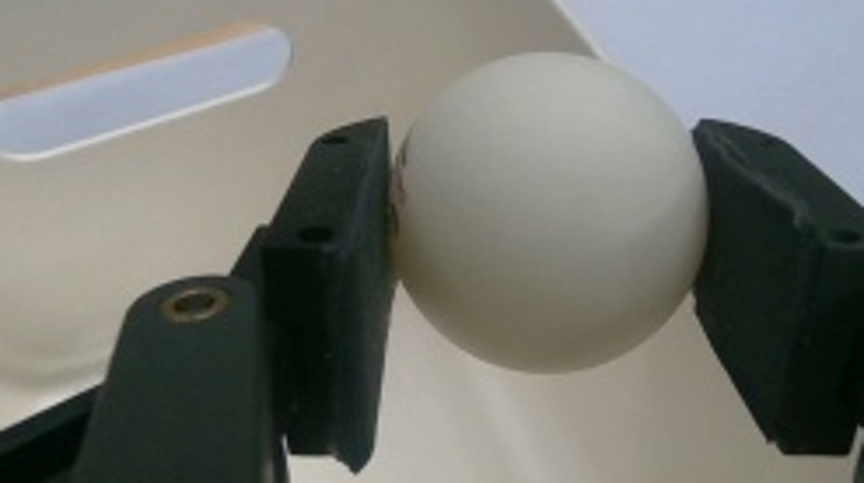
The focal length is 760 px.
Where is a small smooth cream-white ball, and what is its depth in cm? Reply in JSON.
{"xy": [550, 208], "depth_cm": 9.9}
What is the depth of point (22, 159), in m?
0.200
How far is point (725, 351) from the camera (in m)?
0.103
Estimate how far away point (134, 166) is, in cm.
21.7
